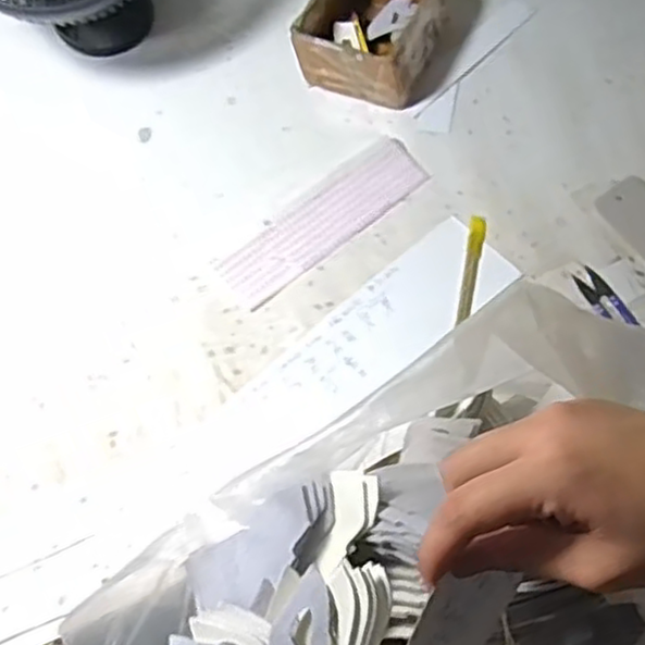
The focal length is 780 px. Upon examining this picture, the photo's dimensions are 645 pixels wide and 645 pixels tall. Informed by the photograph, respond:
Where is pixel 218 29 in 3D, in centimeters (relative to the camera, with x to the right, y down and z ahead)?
(-9.7, -29.5, 85.2)

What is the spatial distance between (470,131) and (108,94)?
359mm

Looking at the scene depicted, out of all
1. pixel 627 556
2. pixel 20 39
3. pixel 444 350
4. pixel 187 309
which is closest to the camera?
pixel 627 556

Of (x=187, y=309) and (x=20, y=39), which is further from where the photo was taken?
(x=20, y=39)

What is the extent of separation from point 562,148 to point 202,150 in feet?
1.114

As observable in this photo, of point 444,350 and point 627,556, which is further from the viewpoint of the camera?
point 444,350

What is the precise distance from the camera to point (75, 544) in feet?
2.167

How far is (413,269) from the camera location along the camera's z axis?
2.264 feet

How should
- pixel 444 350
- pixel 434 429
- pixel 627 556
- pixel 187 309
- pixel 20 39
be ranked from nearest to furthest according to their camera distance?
1. pixel 627 556
2. pixel 444 350
3. pixel 434 429
4. pixel 187 309
5. pixel 20 39

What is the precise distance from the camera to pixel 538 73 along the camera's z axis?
30.64 inches

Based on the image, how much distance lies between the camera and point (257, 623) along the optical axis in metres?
0.353

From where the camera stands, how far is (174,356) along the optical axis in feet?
2.268

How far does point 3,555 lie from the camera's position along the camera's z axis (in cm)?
65.9

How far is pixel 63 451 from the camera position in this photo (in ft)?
2.208

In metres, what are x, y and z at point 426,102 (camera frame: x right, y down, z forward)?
(0.106, -0.214, 0.775)

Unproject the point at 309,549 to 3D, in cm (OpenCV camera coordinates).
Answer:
(-0.5, 11.7, 40.5)

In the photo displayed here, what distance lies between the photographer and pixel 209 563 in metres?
0.428

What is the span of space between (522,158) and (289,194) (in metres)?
0.218

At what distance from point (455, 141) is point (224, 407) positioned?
328mm

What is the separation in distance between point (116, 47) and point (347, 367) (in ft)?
1.406

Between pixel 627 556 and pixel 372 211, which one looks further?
pixel 372 211

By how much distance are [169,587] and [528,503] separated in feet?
0.726

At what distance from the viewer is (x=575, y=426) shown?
0.301 metres
